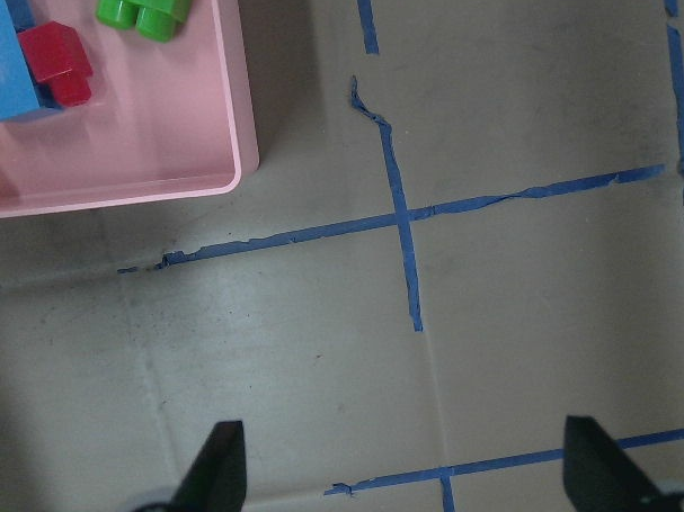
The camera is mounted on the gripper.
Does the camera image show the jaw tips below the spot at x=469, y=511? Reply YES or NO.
NO
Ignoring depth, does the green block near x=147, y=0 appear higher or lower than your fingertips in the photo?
higher
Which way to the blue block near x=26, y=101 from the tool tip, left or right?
left
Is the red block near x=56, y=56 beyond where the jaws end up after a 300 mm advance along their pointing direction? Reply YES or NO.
NO
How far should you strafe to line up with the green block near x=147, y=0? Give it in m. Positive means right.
-0.171
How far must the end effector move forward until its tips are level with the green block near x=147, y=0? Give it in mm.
248
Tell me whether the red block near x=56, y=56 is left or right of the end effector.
left
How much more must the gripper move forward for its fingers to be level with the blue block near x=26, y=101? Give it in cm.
25.0
